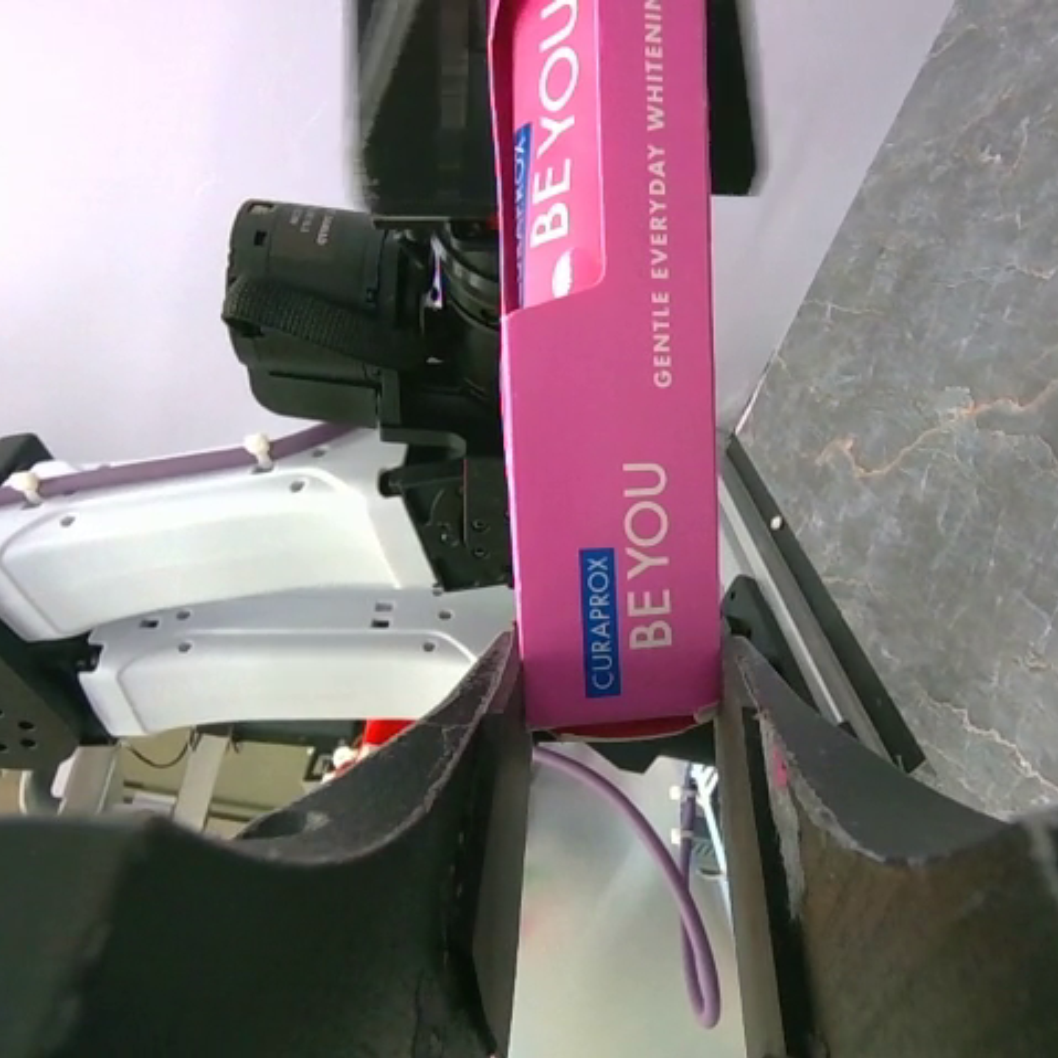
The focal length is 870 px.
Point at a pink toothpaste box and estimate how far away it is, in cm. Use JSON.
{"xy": [597, 82], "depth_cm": 12.7}
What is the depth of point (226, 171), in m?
0.567
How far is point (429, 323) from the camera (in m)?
0.286
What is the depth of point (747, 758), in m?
0.112
